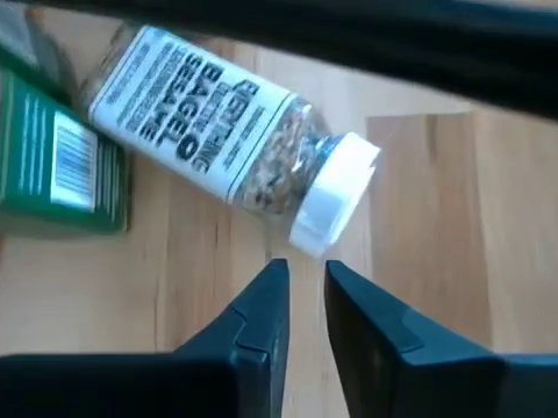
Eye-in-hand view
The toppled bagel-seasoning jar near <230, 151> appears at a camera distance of thirteen centimetres.
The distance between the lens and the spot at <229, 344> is six centimetres.
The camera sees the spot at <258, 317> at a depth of seven centimetres.
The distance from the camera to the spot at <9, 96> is ten centimetres.
